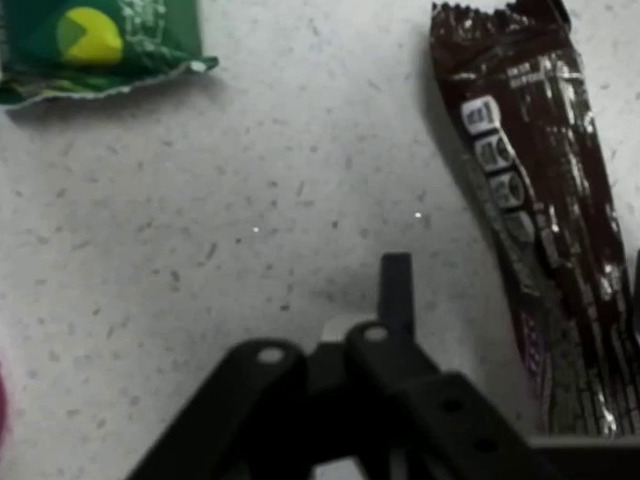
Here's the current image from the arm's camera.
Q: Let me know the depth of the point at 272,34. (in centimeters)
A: 16.8
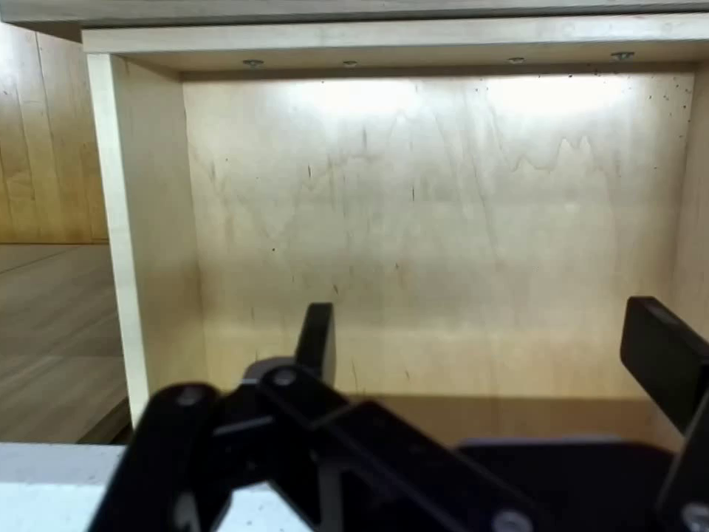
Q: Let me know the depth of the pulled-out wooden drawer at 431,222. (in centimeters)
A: 38.0
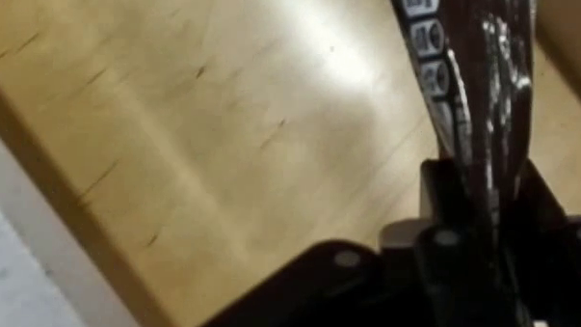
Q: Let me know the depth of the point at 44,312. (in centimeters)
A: 20.6
